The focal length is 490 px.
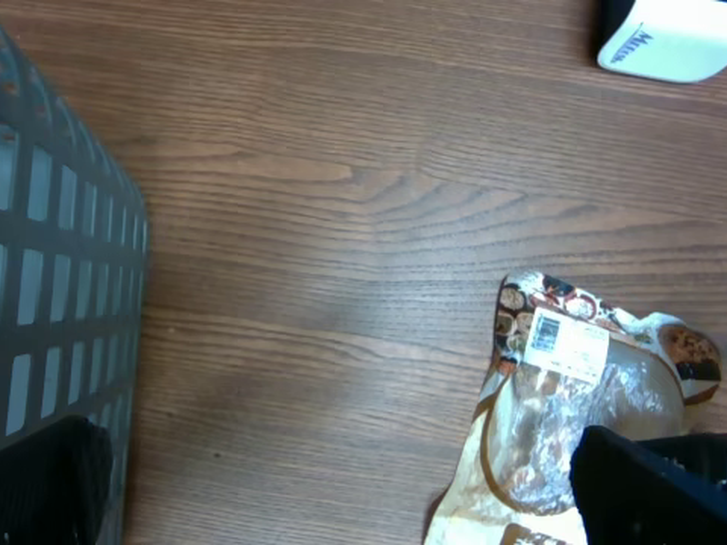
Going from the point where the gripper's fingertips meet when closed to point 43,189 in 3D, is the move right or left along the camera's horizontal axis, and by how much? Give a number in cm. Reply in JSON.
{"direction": "left", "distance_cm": 11.1}

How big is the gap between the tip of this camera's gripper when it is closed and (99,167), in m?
0.201

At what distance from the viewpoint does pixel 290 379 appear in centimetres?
34.9

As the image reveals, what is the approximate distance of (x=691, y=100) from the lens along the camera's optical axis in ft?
1.283

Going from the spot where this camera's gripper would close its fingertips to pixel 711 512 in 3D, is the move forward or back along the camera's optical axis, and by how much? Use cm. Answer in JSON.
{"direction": "back", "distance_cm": 3.0}

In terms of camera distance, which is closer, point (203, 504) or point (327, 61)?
point (203, 504)

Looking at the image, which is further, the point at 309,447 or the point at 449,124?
the point at 449,124

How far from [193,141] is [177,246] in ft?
0.254

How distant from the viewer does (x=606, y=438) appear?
8.9 cm

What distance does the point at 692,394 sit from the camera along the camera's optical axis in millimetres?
369

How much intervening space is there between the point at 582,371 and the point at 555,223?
4.32 inches

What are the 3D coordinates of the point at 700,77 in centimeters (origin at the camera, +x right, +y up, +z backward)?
(24.9, 14.4, -37.5)

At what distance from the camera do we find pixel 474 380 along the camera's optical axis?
362mm

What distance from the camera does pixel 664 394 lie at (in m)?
0.350

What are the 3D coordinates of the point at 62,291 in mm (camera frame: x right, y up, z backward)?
(-123, -8, -194)

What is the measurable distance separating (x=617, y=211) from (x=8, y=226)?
0.383 metres

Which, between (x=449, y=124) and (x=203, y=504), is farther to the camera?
(x=449, y=124)

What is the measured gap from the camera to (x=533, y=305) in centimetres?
36.5

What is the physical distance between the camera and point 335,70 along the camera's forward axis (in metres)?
0.367

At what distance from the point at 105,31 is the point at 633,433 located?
475 millimetres

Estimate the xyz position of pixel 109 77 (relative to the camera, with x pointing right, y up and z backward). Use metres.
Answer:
(-0.187, 0.143, -0.351)

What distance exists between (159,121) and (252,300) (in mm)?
148

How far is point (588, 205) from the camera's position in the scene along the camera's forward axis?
14.89 inches

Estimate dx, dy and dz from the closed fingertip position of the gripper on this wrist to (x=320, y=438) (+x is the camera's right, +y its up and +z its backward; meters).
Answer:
(-0.025, -0.084, -0.254)

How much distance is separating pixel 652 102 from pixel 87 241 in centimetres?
40.4
